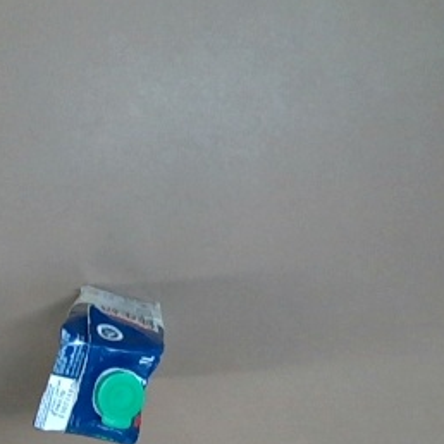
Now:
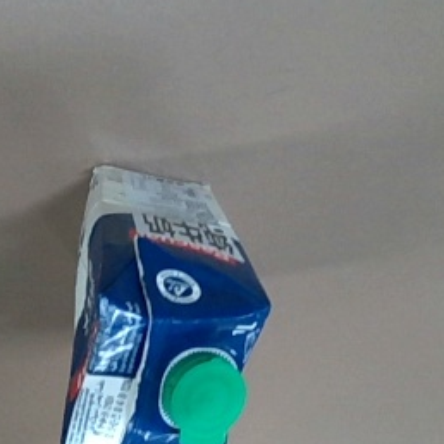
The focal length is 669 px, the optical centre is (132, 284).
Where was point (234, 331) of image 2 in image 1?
[140, 361]
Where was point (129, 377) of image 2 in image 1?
[75, 379]
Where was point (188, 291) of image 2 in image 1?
[115, 335]
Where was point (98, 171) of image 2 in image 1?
[83, 288]
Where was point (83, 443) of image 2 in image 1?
[46, 420]
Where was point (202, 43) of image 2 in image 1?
[156, 212]
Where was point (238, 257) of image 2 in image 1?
[155, 330]
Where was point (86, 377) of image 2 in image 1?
[50, 377]
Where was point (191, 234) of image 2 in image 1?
[129, 316]
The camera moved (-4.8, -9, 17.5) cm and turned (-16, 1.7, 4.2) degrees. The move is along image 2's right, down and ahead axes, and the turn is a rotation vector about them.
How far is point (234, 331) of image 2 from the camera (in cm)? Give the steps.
Same point in image 1: (140, 361)
Lens distortion: small
With the camera's turn undone = (140, 361) rotated by (16, -1.7, -4.2) degrees = (119, 173)
Parallax in y = 173 - 331 = -158 px
Pixels from centre = 173 - 284 = -111 px
Depth = (focal length * move down - pixels from centre * move ahead) / parallax = (669 * (-9) - (-111) * 17.5) / (-158) = (-6021 - (-1942.5)) / (-158) = -4078.5 / (-158) = 25.8 cm
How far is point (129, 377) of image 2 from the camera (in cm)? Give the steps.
Same point in image 1: (75, 379)
Lens distortion: small
With the camera's turn undone = (75, 379) rotated by (16, -1.7, -4.2) degrees = (55, 196)
Parallax in y = 196 - 377 = -181 px
Pixels from centre = 196 - 284 = -88 px
Depth = (focal length * move down - pixels from centre * move ahead) / parallax = (669 * (-9) - (-88) * 17.5) / (-181) = (-6021 - (-1540)) / (-181) = -4481 / (-181) = 24.8 cm
